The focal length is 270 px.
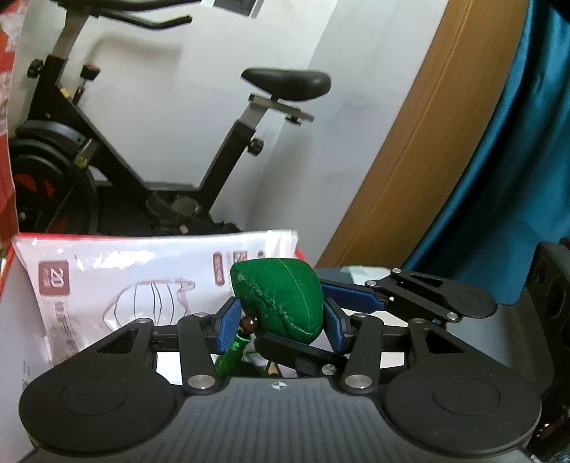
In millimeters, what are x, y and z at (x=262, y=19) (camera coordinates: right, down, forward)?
(-65, -797, 710)

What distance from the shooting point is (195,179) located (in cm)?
101.7

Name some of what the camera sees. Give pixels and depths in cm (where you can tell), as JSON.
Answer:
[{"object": "black exercise bike", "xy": [107, 160], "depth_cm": 59.4}, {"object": "green stuffed fabric pouch", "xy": [279, 297], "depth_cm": 14.0}, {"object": "red-rimmed box", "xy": [8, 263]}, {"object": "white plastic package", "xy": [143, 270], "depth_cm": 20.1}, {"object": "blue curtain", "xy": [516, 160]}]

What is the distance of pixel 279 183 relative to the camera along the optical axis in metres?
1.023

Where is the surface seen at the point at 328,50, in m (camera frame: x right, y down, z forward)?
(0.175, -0.694, 0.775)

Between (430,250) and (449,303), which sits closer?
(449,303)

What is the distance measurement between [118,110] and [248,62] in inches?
19.66

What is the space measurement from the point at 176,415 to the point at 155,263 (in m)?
0.183

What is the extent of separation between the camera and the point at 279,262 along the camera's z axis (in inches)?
6.07

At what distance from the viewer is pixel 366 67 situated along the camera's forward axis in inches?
24.72

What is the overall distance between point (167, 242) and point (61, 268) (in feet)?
0.330

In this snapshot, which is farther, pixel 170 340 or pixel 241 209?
pixel 241 209

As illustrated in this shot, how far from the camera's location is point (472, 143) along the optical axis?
1.931 feet

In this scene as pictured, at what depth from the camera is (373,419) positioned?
0.046 meters

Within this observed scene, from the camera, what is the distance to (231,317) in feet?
0.393

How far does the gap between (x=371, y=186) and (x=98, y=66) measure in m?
0.957

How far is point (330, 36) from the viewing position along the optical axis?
0.764 m

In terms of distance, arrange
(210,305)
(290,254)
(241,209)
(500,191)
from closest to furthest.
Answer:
1. (210,305)
2. (290,254)
3. (500,191)
4. (241,209)
